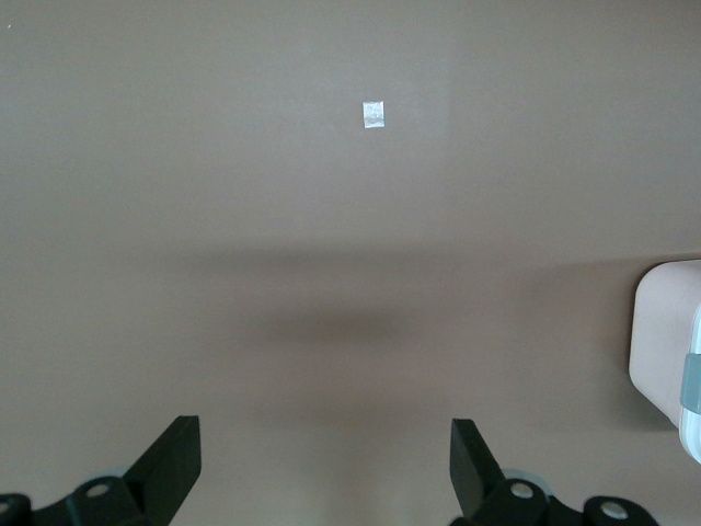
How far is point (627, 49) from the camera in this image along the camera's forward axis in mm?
463

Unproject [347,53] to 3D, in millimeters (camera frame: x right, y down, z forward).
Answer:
(-7, -231, 454)

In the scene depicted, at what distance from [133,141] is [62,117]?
3.06 inches

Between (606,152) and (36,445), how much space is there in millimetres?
814

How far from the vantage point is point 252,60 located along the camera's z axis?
1.488 feet

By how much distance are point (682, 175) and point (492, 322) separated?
0.282 m

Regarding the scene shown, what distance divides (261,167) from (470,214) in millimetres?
249

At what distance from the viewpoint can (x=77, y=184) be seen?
48.1cm

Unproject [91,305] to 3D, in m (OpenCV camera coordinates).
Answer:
(-0.323, 0.046, 0.519)

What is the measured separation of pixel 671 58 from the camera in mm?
466

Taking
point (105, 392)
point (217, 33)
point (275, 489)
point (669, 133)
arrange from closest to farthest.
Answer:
point (217, 33) < point (669, 133) < point (105, 392) < point (275, 489)

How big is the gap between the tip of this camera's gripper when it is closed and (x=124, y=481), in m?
0.075

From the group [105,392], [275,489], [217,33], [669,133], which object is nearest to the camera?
[217,33]

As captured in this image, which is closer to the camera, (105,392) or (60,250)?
(60,250)

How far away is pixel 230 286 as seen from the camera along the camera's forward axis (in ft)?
1.698

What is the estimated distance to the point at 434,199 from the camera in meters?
0.497

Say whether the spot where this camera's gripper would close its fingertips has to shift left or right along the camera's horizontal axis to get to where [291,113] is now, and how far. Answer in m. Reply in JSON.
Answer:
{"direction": "left", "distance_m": 0.058}

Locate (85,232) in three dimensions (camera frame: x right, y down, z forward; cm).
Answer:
(-31.5, -4.1, 49.6)

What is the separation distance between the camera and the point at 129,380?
0.547 metres

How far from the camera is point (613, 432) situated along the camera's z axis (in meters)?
0.587

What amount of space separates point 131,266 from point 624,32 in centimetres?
61.9

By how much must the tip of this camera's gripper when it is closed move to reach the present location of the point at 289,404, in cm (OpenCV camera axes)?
(-7.5, 12.0, 39.9)

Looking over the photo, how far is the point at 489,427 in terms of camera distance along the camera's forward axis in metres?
0.579

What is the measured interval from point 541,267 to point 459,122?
204 millimetres

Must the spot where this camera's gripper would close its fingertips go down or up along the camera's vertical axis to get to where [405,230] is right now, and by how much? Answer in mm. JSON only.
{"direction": "up", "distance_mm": 106}

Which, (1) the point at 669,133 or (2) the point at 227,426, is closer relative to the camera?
(1) the point at 669,133

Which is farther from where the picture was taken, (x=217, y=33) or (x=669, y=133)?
(x=669, y=133)
